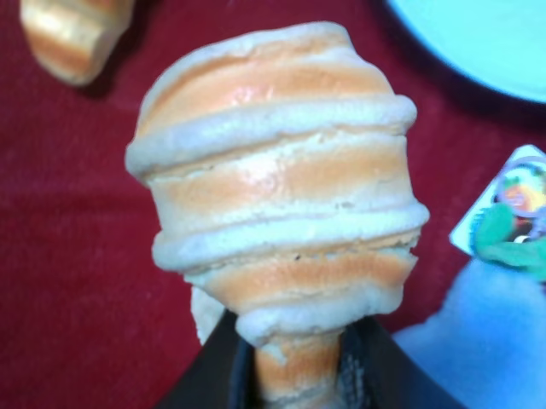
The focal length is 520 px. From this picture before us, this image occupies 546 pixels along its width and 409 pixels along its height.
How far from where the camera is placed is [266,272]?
0.09 meters

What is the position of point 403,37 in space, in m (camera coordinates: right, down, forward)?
(0.060, -0.078, 0.243)

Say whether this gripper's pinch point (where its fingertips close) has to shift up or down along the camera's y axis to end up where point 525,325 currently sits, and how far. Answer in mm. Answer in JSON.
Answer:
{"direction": "down", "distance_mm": 23}

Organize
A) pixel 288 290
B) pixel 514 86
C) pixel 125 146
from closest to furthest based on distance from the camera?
pixel 288 290 → pixel 514 86 → pixel 125 146

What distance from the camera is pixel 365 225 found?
91 mm

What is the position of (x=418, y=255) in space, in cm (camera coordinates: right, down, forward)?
(7.2, 2.5, 26.3)

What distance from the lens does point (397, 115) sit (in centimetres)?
9.6

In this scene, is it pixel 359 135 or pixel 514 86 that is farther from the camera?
pixel 514 86

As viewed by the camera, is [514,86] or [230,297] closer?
[230,297]

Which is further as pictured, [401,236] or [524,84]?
[524,84]

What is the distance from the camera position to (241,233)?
0.289ft

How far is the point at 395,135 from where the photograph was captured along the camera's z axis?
98mm

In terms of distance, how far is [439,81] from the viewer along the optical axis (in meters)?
0.25

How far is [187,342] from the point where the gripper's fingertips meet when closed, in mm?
164

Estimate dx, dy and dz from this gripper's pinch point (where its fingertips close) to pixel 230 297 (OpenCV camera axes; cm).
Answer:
(-1.0, -1.3, -2.8)

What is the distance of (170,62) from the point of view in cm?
24.5

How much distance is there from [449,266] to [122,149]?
172 millimetres

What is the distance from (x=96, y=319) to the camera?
0.27m

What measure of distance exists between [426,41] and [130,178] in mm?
148

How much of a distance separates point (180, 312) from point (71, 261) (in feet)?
0.20

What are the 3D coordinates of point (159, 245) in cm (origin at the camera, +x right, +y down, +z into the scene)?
(-2.2, 0.8, 9.9)

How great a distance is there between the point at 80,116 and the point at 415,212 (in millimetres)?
196

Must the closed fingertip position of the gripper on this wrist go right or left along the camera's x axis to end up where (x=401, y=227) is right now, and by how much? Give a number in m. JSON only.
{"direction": "right", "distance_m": 0.020}

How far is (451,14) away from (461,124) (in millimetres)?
51

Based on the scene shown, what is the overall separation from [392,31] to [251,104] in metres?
0.17

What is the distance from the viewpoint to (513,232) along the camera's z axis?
0.836 ft

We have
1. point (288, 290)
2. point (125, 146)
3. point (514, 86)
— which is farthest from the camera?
point (125, 146)
